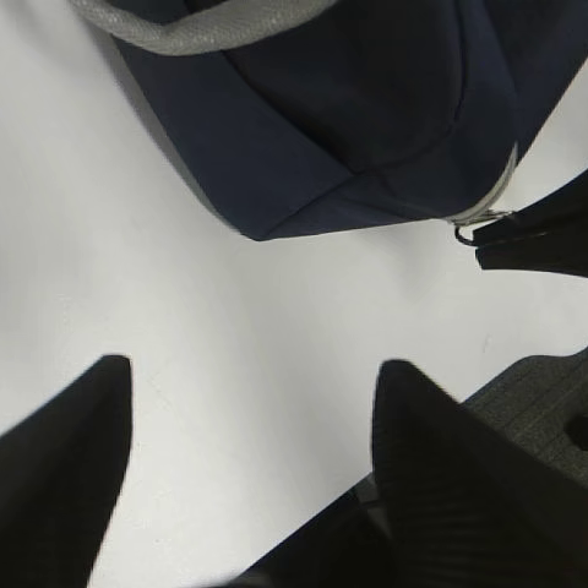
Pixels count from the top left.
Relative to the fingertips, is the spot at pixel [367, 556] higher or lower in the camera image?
lower
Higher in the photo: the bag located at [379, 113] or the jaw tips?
the bag located at [379, 113]
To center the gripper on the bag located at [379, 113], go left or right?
right
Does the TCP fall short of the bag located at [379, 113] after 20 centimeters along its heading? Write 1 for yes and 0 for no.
0
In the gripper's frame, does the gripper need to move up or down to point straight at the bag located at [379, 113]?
up
